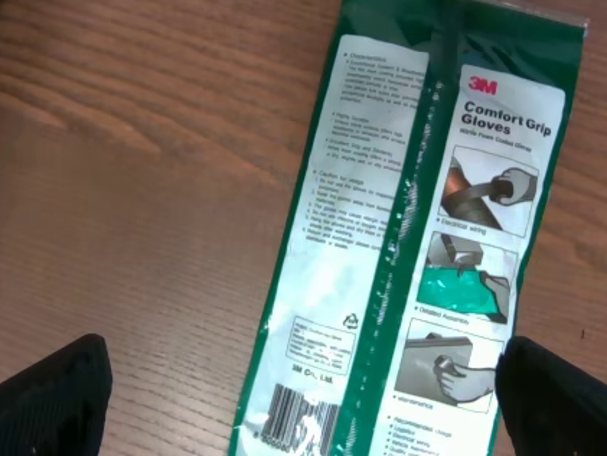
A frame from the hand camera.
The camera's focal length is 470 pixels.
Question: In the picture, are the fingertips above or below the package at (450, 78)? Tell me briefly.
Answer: The fingertips appear below the package at (450, 78) in the picture.

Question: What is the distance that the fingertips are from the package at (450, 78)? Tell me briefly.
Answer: Distance is 21 cm.

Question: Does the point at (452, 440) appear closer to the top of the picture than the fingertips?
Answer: No.

